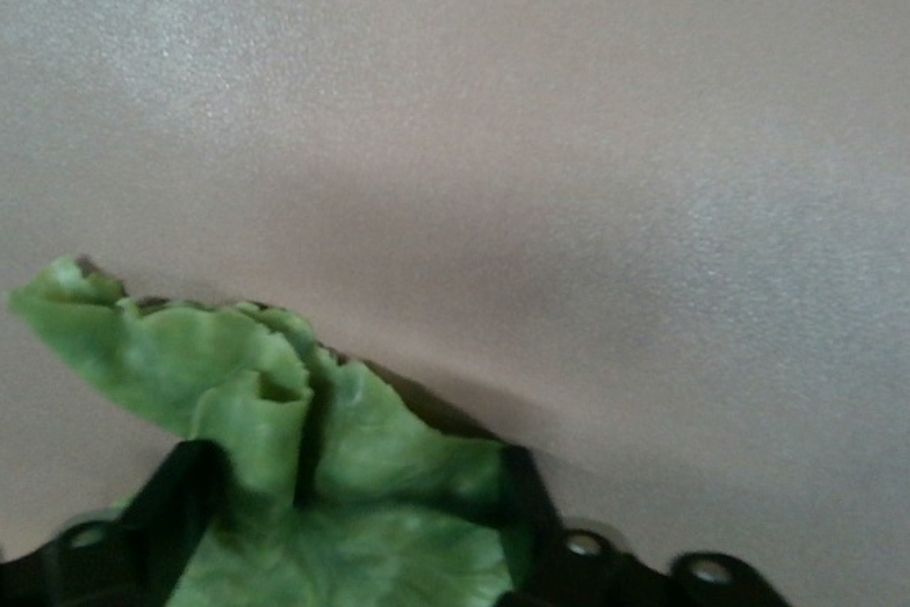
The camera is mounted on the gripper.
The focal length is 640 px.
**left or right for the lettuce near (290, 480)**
left

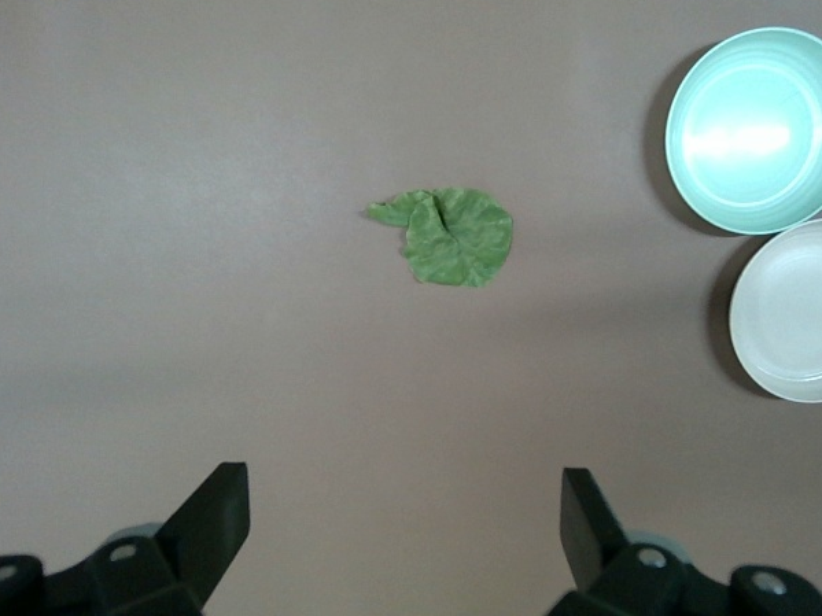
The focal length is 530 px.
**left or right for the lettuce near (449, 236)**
right

